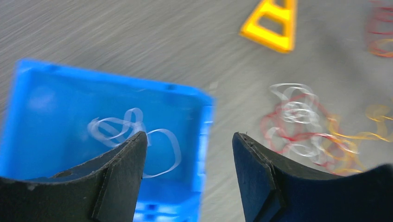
<question>Quick check: fingertips to the blue bin at pixel [41, 97], along the approach axis, how far in millimetres? No need to be exact. Leave out the unit.</question>
<answer>94</answer>
<question>left or right of the gripper, the blue bin at pixel [41, 97]?</question>
<answer>left</answer>
